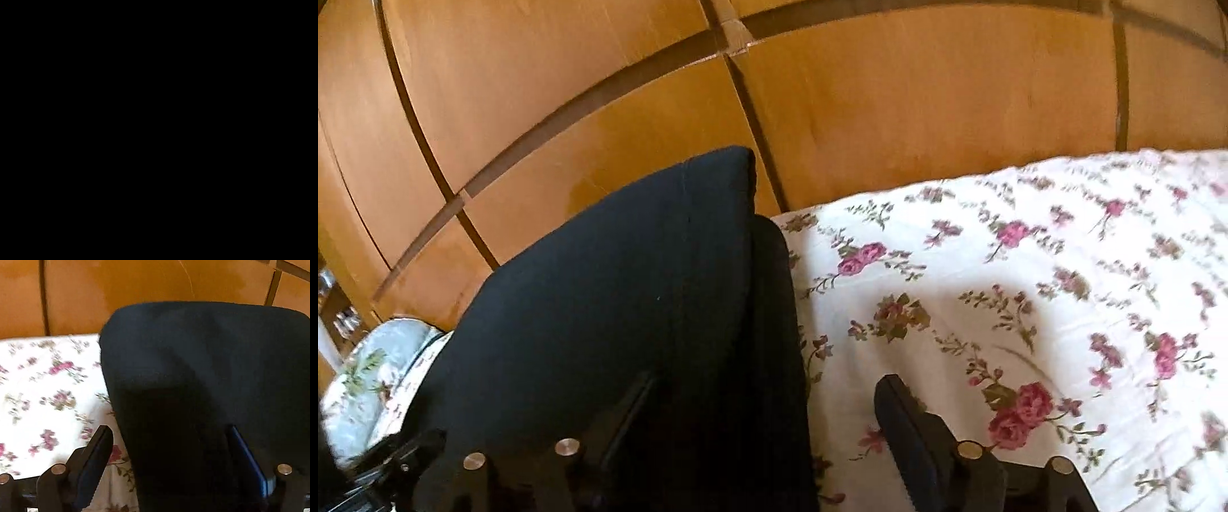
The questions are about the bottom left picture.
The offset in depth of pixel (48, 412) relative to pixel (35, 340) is -89 mm.
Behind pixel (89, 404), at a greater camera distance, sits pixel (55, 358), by 46 mm.
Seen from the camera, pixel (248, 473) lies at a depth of 82 mm.
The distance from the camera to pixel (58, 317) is 289 mm.
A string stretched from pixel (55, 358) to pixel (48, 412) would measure 89 mm.
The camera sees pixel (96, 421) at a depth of 174 mm.
